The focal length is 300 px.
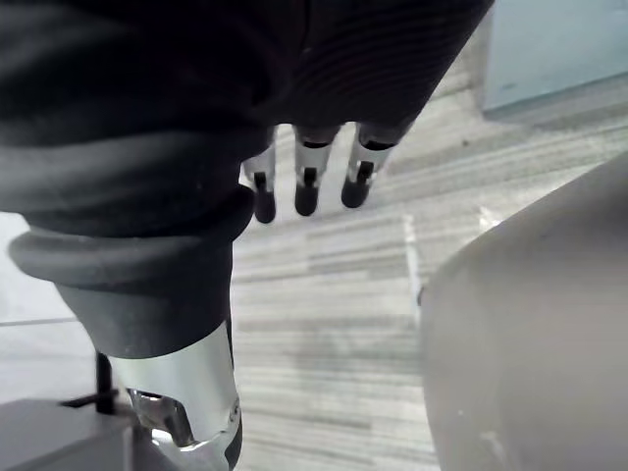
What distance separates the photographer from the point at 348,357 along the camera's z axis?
69.6 centimetres

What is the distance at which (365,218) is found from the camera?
0.691 metres

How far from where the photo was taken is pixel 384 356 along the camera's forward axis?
65.6 cm

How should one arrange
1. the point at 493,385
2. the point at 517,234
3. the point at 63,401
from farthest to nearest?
1. the point at 63,401
2. the point at 493,385
3. the point at 517,234

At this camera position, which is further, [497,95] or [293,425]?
[293,425]

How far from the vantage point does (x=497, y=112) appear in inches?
22.38

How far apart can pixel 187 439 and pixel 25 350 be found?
3.620 ft

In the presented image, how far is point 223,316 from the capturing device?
66 mm

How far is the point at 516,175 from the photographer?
1.807 feet

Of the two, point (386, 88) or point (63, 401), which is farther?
point (63, 401)

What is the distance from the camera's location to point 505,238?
14.4 cm

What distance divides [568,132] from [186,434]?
2.325ft

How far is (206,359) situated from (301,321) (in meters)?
0.719

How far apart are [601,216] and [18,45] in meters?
0.144

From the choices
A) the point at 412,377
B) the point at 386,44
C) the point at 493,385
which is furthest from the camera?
the point at 412,377

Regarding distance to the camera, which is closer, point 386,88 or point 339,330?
point 386,88

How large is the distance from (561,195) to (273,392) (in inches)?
31.87

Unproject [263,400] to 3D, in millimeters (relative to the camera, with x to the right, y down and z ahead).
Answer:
(-113, 414, 809)

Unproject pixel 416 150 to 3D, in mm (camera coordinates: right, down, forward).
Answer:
(241, -212, 642)

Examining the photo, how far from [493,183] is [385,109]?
604 millimetres

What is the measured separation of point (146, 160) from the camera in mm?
43

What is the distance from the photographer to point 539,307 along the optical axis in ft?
0.405

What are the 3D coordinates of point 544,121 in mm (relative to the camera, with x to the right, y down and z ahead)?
(432, -230, 532)
